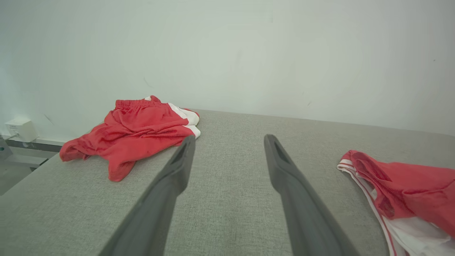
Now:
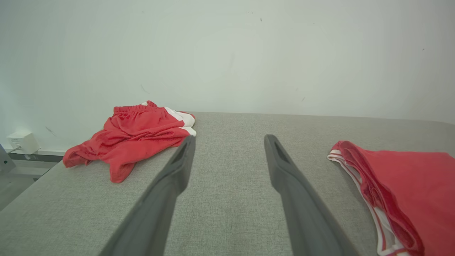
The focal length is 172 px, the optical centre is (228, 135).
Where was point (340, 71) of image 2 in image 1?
[349, 76]
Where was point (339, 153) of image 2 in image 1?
[350, 163]
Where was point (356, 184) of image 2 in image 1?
[367, 197]
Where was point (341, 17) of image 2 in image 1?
[355, 21]
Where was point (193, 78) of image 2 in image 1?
[198, 75]
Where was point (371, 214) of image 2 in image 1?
[382, 232]
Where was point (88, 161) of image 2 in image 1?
[86, 156]
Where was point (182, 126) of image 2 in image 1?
[186, 125]
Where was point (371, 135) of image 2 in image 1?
[381, 146]
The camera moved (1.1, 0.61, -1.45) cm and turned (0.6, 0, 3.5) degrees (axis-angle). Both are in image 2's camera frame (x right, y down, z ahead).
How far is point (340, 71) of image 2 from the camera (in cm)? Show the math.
Same point in image 1: (349, 76)
Lens distortion: small
Without the rotation = (349, 76) rotated by (-0.6, 0, -3.5) degrees = (345, 71)
Disparity in x = 345 - 340 = 5 px, too small to triangulate
Depth by eye ≈ 57.6 cm
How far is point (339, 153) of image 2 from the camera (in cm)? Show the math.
Same point in image 1: (350, 163)
Lens distortion: small
Without the rotation = (350, 163) rotated by (-0.6, 0, -3.5) degrees = (352, 157)
Disparity in x = 352 - 339 = 13 px
Pixels from centre = 352 - 228 = 124 px
Depth = (focal length · move right - pixels from centre · move ahead) / disparity = (172 · 1.1 - 124 · (-1.45)) / 13 = (189.2 - (-179.8)) / 13 = 369 / 13 = 28.4 cm
